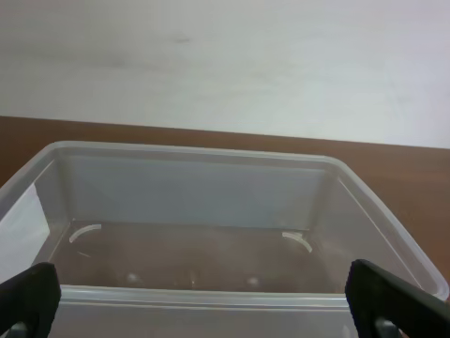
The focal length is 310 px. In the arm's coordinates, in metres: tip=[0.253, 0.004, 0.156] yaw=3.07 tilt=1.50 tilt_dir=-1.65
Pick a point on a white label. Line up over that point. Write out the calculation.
White label: pixel (13, 243)
Where the gripper would land: below the image
Offset right in the image ≈ -0.142 m
Offset up in the image ≈ 0.112 m
Image right, in the arm's axes = (cos(yaw), sin(yaw)) = (cos(3.07), sin(3.07)) = (-0.997, 0.072)
Image up, in the arm's axes = (-sin(yaw), cos(yaw)) = (-0.072, -0.997)
Move = offset right × image right + offset up × image up = -0.142 × (-0.997, 0.072) + 0.112 × (-0.072, -0.997) = (0.134, -0.122) m
Goal = tip + move = (0.253, 0.004) + (0.134, -0.122) = (0.387, -0.118) m
Distance to move = √(0.134² + (-0.122)²) = 0.181 m
Lined up before the move (within 0.02 m)? 0.181 ≥ 0.02, so no
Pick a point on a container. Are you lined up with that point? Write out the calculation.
Container: pixel (201, 240)
Where the gripper would land: below the image
Offset right in the image ≈ 0.011 m
Offset up in the image ≈ 0.202 m
Image right, in the arm's axes = (cos(yaw), sin(yaw)) = (cos(3.07), sin(3.07)) = (-0.997, 0.072)
Image up, in the arm's axes = (-sin(yaw), cos(yaw)) = (-0.072, -0.997)
Move = offset right × image right + offset up × image up = 0.011 × (-0.997, 0.072) + 0.202 × (-0.072, -0.997) = (-0.026, -0.201) m
Goal = tip + move = (0.253, 0.004) + (-0.026, -0.201) = (0.227, -0.197) m
Distance to move = √((-0.026)² + (-0.201)²) = 0.203 m
Lined up (within 0.02 m)? 0.203 ≥ 0.02, so no
